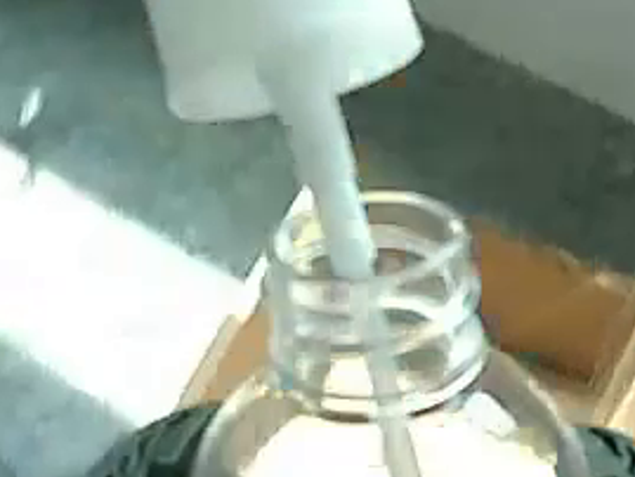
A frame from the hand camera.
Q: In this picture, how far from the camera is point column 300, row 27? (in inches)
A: 3.4
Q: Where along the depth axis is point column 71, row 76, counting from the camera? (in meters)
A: 0.412
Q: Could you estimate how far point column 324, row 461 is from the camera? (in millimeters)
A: 101
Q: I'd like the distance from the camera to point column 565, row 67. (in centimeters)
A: 47.3
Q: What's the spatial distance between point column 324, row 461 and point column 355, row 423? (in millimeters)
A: 5
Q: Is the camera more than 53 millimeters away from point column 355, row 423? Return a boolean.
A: true
